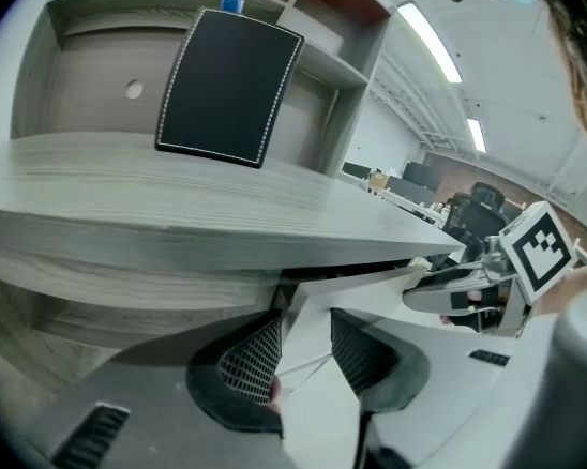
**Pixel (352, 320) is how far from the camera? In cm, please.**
Approximately 8.8 cm

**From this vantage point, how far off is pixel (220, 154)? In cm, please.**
Approximately 11.0 cm

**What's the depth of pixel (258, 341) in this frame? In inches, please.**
Approximately 3.1 in

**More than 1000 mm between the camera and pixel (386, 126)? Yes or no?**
Yes

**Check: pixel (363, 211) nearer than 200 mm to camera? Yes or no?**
Yes

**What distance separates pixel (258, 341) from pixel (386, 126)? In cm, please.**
Approximately 470.6 cm

